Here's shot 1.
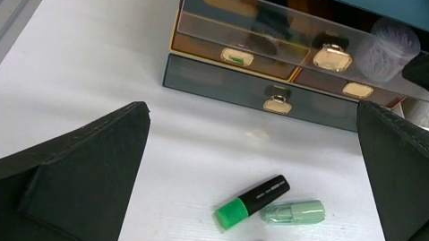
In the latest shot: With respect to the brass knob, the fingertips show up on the left side of the frame.
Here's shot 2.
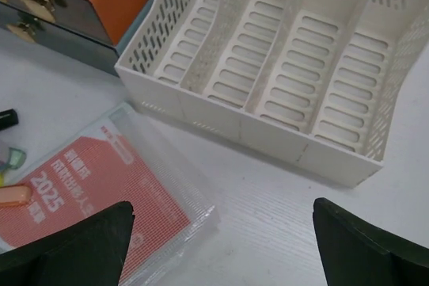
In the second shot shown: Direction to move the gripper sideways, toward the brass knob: left.
